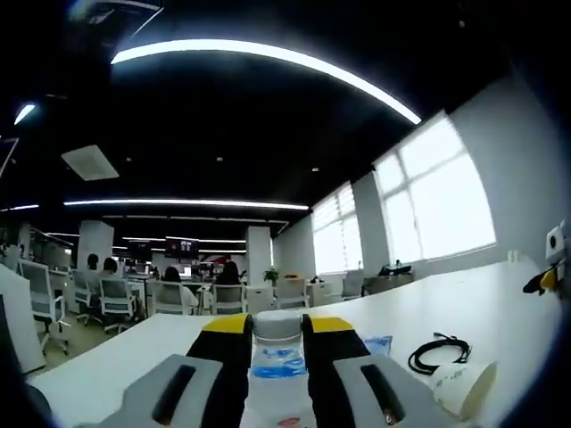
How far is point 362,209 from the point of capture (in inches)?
144.29

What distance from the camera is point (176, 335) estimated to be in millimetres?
469

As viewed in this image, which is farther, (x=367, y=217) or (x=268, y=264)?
(x=268, y=264)

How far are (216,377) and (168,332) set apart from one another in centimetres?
66.2

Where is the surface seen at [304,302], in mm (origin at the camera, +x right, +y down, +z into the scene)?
(347, 1241, 2849)

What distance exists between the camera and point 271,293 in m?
2.91

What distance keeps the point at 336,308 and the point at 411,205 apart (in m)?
2.58

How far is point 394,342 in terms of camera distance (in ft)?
1.12

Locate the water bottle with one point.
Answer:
(277, 357)

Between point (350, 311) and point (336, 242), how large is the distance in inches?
148.47

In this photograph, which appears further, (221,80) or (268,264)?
(268,264)

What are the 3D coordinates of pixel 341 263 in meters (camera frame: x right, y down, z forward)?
(1.352, 0.882, 4.188)

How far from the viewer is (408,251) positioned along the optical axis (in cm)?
259.2

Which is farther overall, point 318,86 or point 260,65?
point 318,86

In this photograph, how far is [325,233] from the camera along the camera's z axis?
194.32 inches

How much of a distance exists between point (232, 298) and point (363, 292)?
1960 millimetres

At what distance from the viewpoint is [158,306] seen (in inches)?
77.26

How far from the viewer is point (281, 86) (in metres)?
2.01
